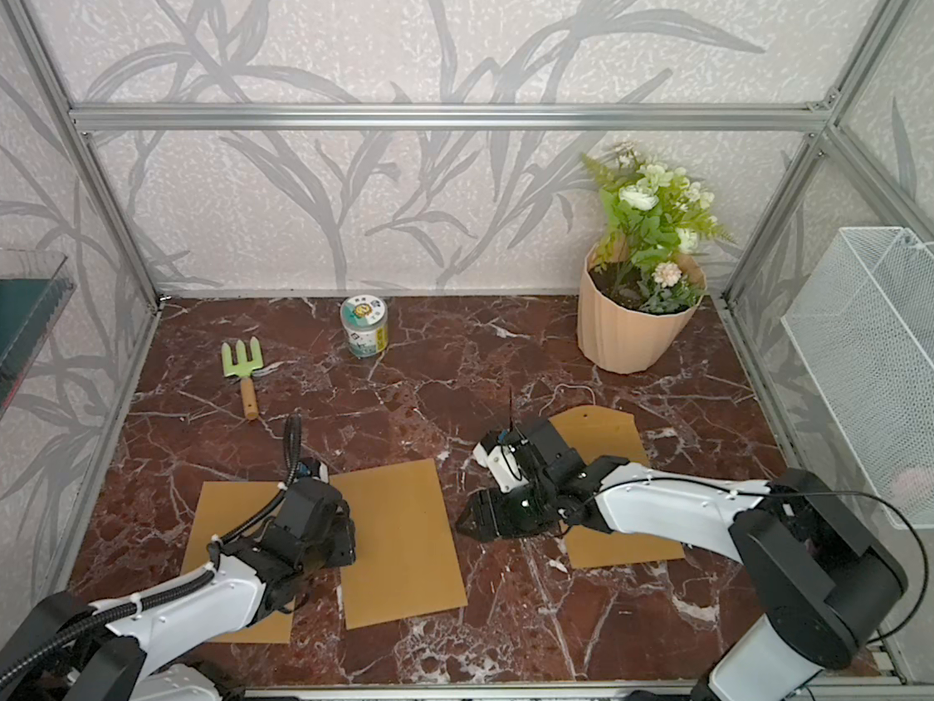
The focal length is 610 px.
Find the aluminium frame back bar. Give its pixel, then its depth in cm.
(815, 116), 95.3 cm
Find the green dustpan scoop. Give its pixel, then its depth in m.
(10, 311), 0.763 m
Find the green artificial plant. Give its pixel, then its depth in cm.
(658, 221), 92.8 cm
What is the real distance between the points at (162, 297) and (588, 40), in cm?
91.3
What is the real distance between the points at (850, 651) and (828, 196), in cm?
81.4
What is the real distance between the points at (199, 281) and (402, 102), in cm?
56.7
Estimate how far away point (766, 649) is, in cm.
55.1
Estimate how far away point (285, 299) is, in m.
1.23
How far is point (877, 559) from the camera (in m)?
0.48
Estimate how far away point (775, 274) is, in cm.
114.5
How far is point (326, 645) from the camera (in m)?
0.81
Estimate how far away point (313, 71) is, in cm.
92.3
